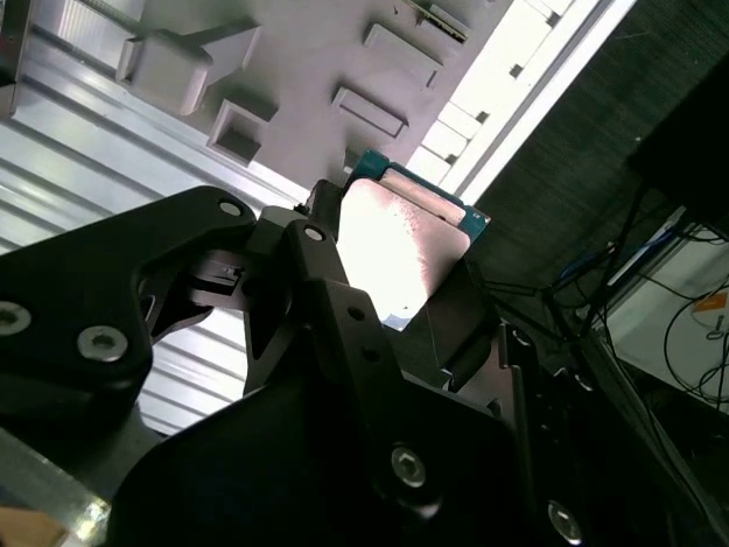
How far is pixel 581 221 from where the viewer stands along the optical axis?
132.0cm

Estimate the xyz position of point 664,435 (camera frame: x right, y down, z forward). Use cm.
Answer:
(69.3, 37.5, 106.3)

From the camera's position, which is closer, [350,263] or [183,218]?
[183,218]

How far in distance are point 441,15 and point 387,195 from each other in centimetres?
21.8

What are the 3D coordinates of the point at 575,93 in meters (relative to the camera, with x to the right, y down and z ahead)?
(0.522, -0.444, 1.129)

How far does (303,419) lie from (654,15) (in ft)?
4.325

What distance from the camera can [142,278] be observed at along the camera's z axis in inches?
3.15

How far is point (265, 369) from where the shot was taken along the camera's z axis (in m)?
0.098

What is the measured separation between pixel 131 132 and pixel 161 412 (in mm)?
331

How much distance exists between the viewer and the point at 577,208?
1.299 metres

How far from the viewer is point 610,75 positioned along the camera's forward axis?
1.102 meters

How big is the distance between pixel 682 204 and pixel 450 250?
1.134 metres

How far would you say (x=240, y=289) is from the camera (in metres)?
0.109

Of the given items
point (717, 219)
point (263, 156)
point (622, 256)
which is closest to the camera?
point (263, 156)

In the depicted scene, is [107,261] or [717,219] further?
[717,219]

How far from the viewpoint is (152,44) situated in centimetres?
20.0

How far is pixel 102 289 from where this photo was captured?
0.072m

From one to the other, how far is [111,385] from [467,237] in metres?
0.110

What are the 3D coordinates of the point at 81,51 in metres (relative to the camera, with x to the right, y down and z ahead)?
(-0.210, -0.164, 0.336)

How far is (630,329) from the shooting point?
4.421ft

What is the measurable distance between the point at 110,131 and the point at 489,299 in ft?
1.163

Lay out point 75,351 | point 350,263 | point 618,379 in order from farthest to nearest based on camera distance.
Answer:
point 618,379 > point 350,263 > point 75,351
